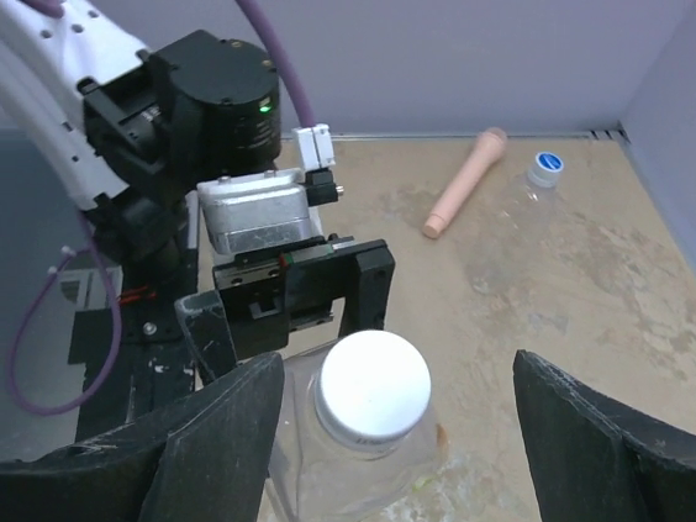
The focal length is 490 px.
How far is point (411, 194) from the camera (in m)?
0.723
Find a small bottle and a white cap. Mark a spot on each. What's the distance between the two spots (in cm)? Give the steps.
Small bottle: at (356, 447), depth: about 16.4 cm
White cap: at (374, 379), depth: about 16.4 cm
Offset across the image: about 2.4 cm
Depth offset = 16.4 - 16.4 = 0.0 cm
Total distance = sqrt(offset across the image^2 + depth offset^2) = sqrt(2.4^2 + 0.0^2) = 2.4 cm
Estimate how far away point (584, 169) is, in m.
0.814
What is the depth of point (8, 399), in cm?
48.6
